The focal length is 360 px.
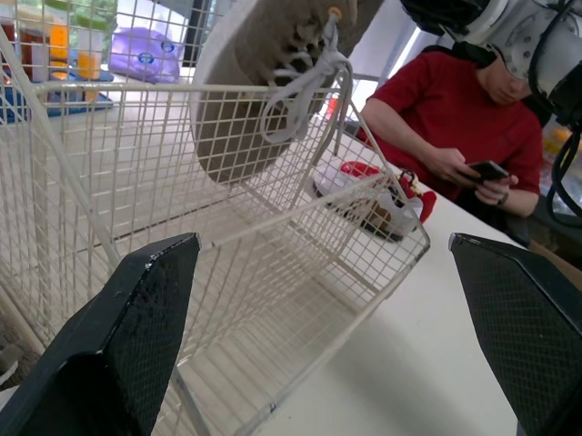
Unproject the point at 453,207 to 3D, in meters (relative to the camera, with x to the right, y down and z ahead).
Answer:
(0.324, -0.026, 0.721)

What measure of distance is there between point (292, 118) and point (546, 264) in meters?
0.195

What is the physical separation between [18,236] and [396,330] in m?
0.327

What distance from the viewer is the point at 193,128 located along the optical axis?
0.246 m

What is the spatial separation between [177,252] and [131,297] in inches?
0.90

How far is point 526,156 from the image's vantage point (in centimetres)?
109.8

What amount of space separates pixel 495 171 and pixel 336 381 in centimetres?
76.3

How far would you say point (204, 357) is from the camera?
0.870 feet

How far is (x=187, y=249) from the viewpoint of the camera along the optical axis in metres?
0.092

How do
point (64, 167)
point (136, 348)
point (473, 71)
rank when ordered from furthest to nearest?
point (473, 71), point (64, 167), point (136, 348)

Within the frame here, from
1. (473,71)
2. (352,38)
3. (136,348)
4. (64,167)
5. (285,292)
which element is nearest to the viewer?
(136,348)

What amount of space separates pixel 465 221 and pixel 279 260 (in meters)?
0.485

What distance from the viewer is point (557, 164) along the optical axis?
32.1 cm

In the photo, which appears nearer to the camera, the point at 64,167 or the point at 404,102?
the point at 64,167

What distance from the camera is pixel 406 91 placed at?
3.493ft

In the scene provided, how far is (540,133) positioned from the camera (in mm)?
1088

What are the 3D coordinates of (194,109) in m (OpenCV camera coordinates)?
(-0.066, -0.074, 0.237)

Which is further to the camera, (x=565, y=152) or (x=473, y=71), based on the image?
(x=473, y=71)

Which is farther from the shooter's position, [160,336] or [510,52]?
[510,52]

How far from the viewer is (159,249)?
8.0 centimetres

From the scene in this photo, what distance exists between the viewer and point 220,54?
0.744 feet

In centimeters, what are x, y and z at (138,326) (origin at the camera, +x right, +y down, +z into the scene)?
(-2.8, 1.9, 6.4)

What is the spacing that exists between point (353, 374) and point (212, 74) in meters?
0.259
